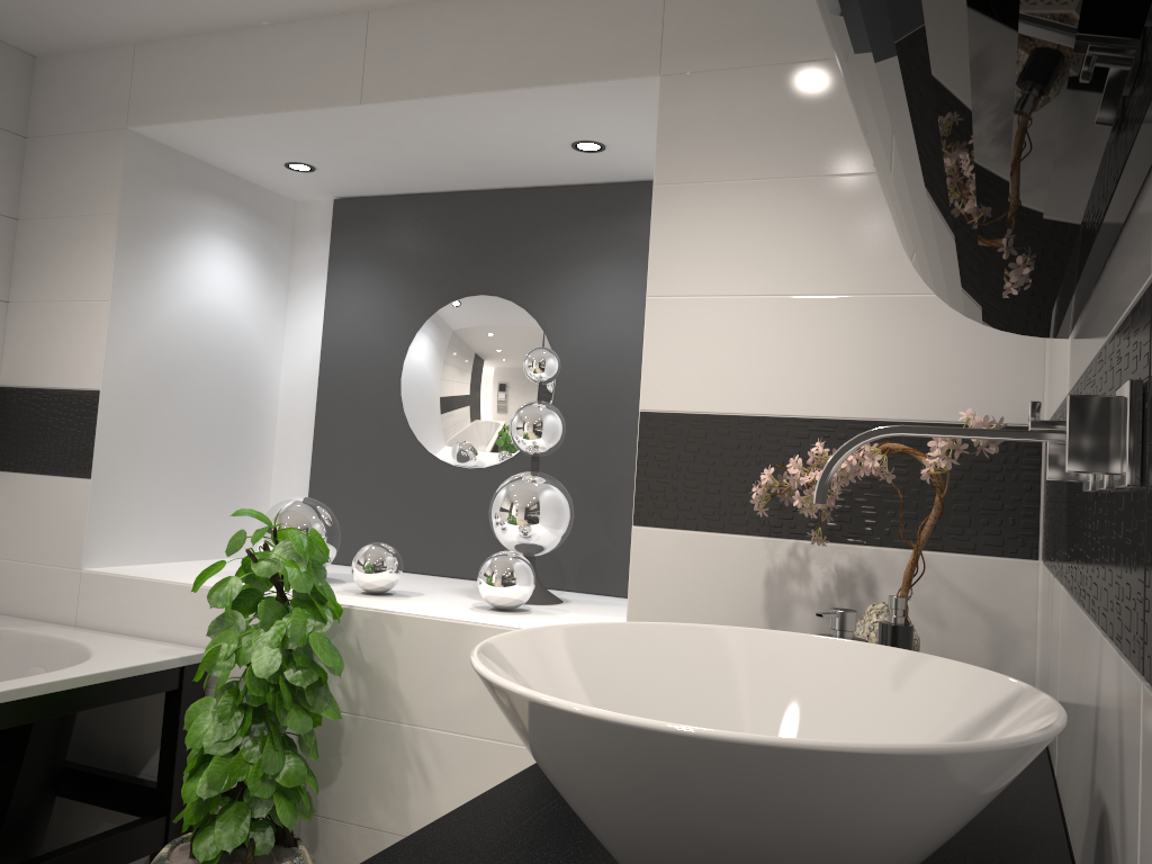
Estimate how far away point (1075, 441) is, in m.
0.880
